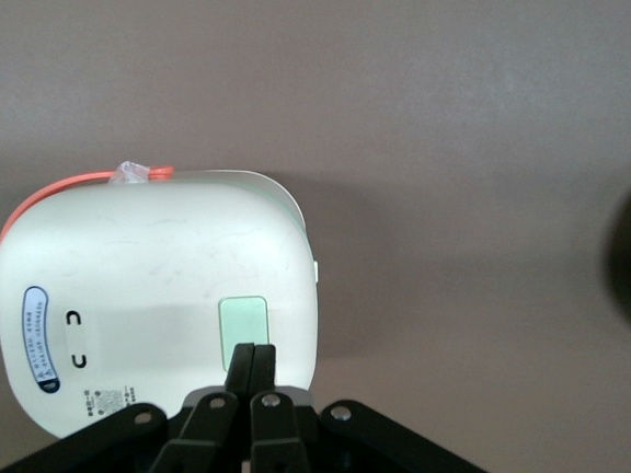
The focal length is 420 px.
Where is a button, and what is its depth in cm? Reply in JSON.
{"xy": [242, 325], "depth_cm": 22.8}
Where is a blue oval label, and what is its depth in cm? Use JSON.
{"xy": [34, 337], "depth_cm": 23.2}
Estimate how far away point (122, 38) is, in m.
0.39
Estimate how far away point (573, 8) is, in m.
0.36
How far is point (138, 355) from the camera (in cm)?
23.1
